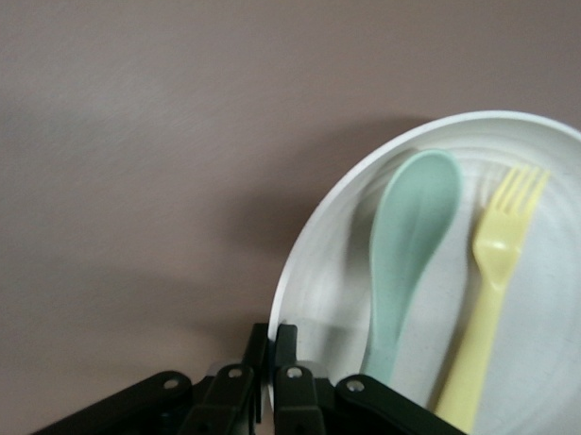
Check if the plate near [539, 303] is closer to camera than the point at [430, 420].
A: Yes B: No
B
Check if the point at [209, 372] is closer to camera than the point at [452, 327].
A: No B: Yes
B
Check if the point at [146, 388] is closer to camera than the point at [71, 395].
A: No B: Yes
B
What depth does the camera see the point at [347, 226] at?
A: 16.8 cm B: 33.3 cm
A
